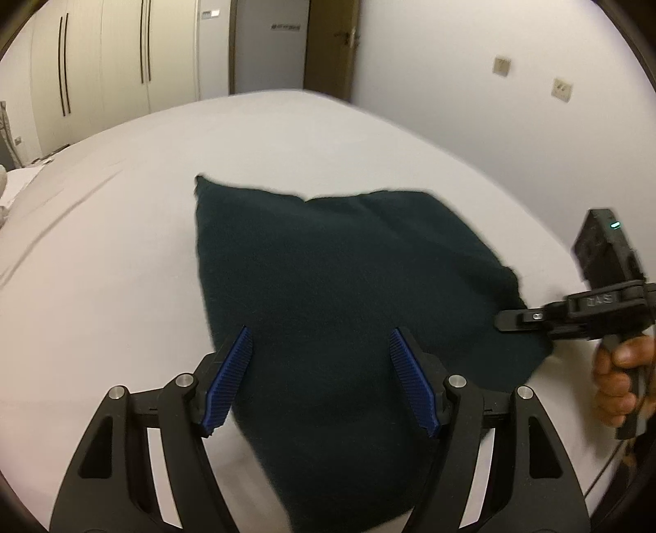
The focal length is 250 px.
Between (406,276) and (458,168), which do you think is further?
(458,168)

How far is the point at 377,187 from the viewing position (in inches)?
12.62

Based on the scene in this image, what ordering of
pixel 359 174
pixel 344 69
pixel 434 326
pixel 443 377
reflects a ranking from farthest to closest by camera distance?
pixel 344 69, pixel 359 174, pixel 434 326, pixel 443 377

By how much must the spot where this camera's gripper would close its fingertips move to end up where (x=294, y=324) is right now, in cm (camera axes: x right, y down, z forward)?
(-1.6, 0.1, 1.7)

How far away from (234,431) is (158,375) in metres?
0.068

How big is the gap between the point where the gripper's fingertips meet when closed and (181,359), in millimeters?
104

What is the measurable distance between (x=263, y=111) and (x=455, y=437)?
0.797 meters

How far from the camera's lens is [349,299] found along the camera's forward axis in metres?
0.159

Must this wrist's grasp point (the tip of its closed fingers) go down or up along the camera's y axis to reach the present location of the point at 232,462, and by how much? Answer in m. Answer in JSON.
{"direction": "down", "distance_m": 0.079}

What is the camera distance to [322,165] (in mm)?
360

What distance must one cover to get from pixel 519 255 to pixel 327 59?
2.543 meters

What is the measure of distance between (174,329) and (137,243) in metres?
0.130

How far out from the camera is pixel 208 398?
0.073 m

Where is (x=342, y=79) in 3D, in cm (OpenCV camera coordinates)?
(19.5, -164.6, 182.8)

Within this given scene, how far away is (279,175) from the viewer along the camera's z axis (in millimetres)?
331

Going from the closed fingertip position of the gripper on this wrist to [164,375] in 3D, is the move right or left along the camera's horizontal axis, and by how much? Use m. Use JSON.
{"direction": "left", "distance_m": 0.108}

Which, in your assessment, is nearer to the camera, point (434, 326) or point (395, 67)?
point (434, 326)

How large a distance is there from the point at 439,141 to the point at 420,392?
171.4 cm

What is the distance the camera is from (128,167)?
368mm

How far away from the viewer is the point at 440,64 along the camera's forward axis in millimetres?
1099

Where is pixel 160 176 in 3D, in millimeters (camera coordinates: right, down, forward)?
(-260, -141, 334)

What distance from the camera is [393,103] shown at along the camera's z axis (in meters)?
1.600

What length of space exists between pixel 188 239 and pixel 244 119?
1.575 ft

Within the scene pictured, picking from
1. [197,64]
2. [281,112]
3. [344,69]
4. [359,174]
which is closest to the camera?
[359,174]

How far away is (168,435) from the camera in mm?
51

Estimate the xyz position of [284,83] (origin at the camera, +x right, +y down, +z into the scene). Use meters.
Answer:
(-0.474, -2.372, 2.708)

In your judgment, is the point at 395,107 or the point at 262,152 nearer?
the point at 262,152
